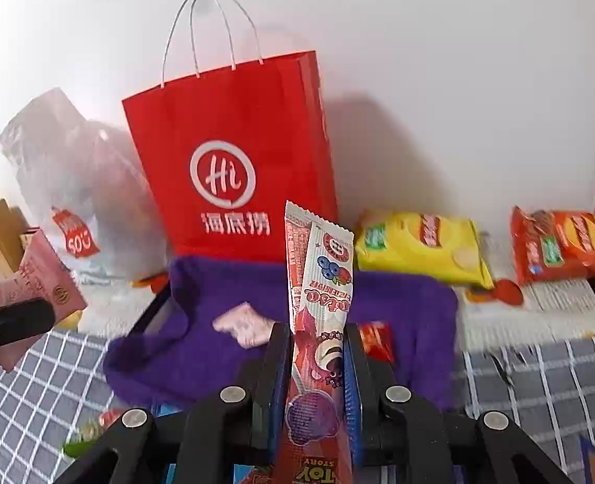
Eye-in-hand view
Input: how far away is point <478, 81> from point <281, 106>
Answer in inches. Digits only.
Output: 10.1
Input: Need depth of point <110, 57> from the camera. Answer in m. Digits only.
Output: 0.388
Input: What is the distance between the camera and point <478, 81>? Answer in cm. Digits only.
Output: 32.4
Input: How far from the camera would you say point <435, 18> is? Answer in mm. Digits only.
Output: 292
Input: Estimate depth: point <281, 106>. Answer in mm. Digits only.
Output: 289
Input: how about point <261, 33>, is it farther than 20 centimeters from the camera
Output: Yes
